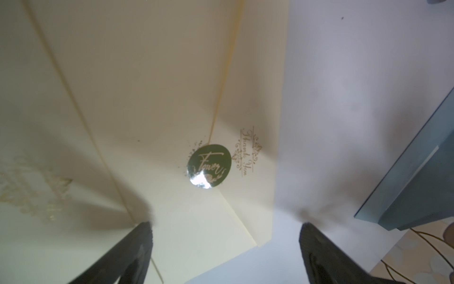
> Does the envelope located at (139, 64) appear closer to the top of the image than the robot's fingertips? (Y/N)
Y
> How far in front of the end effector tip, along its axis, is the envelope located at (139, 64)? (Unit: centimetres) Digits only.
1.5
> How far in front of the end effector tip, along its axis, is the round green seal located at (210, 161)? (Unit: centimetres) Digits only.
2.7
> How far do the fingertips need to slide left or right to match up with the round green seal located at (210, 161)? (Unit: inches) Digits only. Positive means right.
-0.4
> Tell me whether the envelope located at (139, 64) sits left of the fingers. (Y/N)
Y
